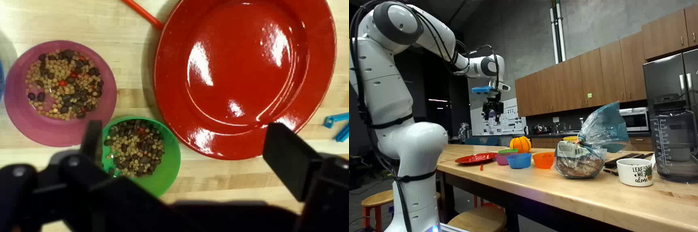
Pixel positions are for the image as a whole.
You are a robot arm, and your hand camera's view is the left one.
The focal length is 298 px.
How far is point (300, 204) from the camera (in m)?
0.477
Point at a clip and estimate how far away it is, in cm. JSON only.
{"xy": [348, 116], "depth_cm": 44.2}
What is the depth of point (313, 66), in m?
0.401
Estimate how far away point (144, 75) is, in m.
0.377
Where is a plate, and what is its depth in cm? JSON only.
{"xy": [243, 63], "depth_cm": 39.2}
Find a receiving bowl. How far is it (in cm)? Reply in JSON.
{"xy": [54, 133], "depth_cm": 34.7}
